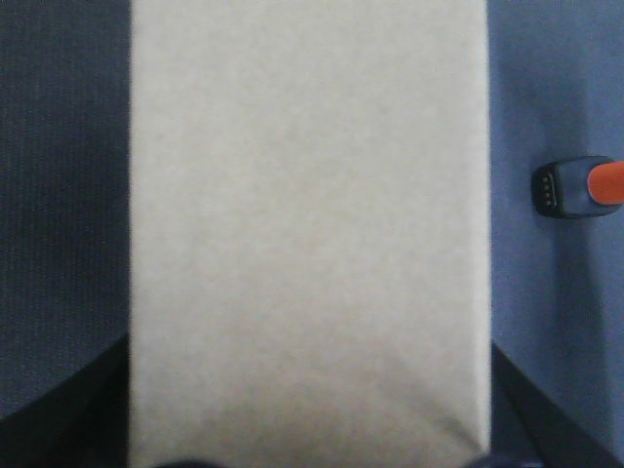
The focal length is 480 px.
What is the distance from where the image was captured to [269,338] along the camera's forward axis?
0.075 m

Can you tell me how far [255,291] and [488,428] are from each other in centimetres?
4.2

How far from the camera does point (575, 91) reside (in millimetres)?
445

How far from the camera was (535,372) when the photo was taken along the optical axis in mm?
386

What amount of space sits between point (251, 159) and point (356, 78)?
0.83 inches

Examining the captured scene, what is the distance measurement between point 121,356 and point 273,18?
6.3 cm

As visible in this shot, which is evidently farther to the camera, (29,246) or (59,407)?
(29,246)

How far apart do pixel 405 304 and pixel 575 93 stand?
0.456 m

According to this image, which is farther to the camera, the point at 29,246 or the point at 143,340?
the point at 29,246

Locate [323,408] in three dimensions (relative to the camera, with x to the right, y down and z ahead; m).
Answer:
(0.003, 0.029, 0.073)

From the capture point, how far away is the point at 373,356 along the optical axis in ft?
0.242

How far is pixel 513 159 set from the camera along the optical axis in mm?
394

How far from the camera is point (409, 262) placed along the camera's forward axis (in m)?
0.075

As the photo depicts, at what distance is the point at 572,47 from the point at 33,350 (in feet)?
1.598

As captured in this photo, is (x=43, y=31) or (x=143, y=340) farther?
(x=43, y=31)

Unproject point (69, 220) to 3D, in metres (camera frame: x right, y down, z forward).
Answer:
(-0.111, 0.003, 0.234)

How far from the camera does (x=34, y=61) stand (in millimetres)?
233

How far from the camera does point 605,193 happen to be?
1.182 ft

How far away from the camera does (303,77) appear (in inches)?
3.05

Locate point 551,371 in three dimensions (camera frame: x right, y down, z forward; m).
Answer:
(0.204, 0.129, 0.396)

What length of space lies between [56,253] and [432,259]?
206 millimetres
